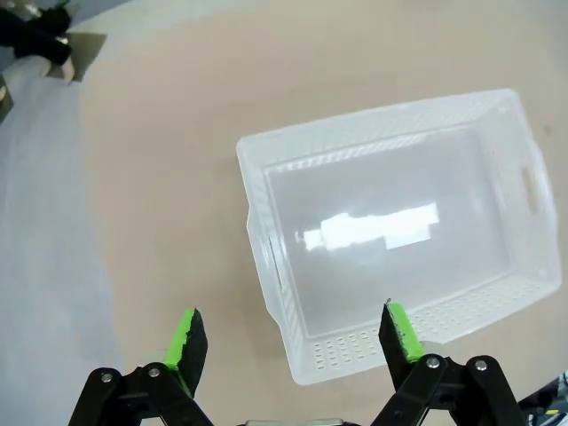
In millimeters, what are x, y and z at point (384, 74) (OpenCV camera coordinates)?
(116, -163, 331)

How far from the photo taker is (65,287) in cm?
69.1

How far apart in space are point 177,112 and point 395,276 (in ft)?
0.981

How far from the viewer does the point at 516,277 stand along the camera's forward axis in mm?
310

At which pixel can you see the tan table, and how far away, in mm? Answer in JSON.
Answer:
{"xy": [161, 177], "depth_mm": 336}

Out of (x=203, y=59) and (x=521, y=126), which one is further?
(x=203, y=59)

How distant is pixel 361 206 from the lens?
0.326 metres

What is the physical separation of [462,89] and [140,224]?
1.347 ft

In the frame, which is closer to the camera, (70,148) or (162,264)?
(162,264)

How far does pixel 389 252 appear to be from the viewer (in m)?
0.323

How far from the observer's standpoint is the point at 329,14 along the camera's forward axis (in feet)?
1.105

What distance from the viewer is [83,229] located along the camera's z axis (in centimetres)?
69.5

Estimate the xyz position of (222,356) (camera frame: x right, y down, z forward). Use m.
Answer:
(-0.067, 0.151, 0.325)

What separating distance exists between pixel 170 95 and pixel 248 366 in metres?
0.318

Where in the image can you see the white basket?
(373, 351)

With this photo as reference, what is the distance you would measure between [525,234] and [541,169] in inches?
3.12

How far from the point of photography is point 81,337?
2.239ft

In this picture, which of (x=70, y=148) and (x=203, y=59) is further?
(x=70, y=148)

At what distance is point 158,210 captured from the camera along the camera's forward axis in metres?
0.335
